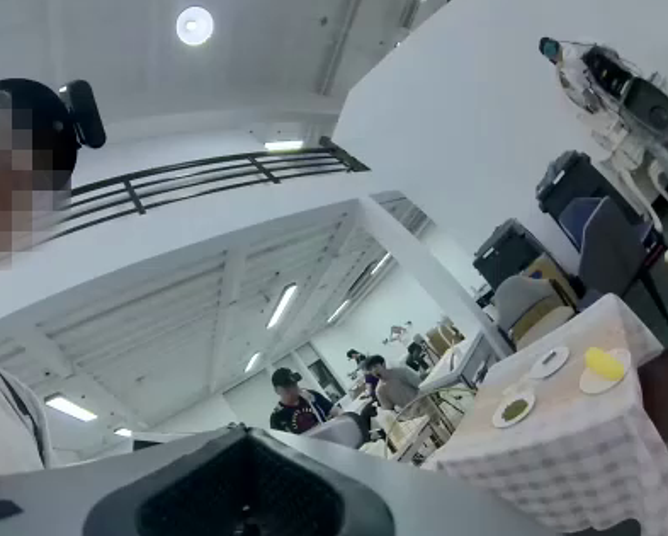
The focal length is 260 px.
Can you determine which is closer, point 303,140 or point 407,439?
point 407,439

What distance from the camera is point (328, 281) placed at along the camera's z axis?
5236 millimetres

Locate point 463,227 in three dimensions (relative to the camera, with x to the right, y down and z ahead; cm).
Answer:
(160.2, -51.5, 324.7)

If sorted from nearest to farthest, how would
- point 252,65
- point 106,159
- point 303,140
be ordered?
point 106,159 → point 252,65 → point 303,140

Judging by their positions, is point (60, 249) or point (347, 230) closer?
point (60, 249)

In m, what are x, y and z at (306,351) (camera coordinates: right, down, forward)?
(-0.649, 2.176, 6.528)

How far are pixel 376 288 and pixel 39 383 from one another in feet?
22.75

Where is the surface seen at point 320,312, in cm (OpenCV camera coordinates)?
(-30.4, 105.6, 618.3)

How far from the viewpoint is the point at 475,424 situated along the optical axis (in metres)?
0.83

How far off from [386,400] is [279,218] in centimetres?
230.8

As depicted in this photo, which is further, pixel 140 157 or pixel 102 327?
pixel 140 157

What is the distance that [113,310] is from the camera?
172.1cm

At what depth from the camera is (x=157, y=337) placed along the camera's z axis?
2456 millimetres

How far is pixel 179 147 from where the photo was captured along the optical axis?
9.814 feet

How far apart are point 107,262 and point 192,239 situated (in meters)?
0.66

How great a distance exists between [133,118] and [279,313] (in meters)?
3.77

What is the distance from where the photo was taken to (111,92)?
2.36 m

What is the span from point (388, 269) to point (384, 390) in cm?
428.8

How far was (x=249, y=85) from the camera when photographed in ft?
13.66

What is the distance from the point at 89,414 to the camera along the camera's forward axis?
1.80m

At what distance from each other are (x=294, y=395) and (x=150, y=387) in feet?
9.82

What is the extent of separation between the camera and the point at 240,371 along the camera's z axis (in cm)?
514.5

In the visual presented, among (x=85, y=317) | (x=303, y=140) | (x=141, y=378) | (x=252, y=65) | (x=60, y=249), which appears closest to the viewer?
(x=60, y=249)
